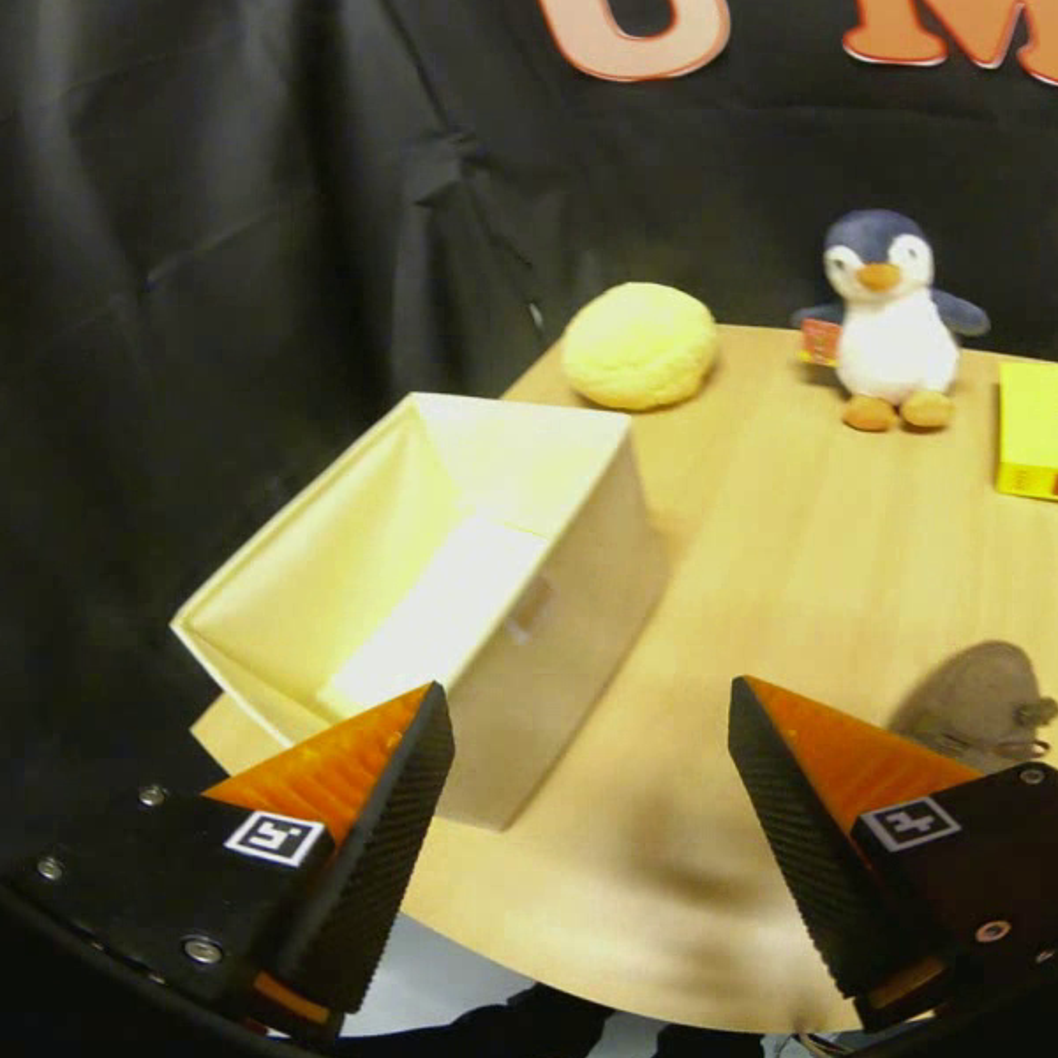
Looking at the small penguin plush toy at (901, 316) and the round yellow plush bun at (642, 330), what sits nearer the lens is the small penguin plush toy.
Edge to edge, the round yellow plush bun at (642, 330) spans 16 cm.
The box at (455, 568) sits 46 cm from the camera.
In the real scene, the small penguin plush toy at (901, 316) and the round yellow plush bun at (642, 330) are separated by 25 cm, point to point.
